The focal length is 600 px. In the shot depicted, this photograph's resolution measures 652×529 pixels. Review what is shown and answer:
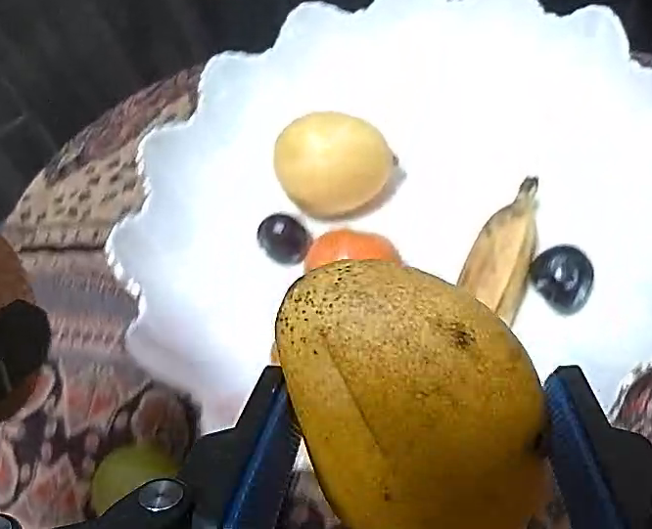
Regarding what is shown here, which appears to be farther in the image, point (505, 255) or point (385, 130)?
point (385, 130)

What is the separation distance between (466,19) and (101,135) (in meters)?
0.288

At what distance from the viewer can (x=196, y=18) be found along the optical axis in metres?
0.520

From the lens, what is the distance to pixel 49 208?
0.415 m

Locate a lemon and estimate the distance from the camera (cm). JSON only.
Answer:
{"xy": [332, 164], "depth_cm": 29.3}

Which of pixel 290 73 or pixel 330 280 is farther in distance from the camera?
pixel 290 73

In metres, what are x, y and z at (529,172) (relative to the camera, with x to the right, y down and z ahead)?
(0.105, -0.048, 0.298)

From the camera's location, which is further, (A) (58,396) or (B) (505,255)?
(A) (58,396)

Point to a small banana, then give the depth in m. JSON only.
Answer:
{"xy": [501, 257], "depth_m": 0.255}

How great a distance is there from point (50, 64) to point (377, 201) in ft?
1.067

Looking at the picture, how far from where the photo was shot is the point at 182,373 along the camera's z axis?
24.8 centimetres

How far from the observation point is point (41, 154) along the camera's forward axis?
0.498 metres

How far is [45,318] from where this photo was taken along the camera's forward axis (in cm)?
14.4

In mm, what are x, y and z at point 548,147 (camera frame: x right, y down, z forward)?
(116, -61, 295)

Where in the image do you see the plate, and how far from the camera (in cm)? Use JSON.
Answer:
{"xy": [638, 154], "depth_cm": 25.3}

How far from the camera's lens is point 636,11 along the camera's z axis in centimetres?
39.8

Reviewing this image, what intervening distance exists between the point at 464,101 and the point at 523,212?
0.309 ft

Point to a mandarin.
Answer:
(351, 247)

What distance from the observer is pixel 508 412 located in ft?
0.331

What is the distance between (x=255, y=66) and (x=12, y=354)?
247mm

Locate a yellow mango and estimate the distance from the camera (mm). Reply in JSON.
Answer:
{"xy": [413, 409], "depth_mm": 97}

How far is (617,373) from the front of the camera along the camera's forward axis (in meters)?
0.197
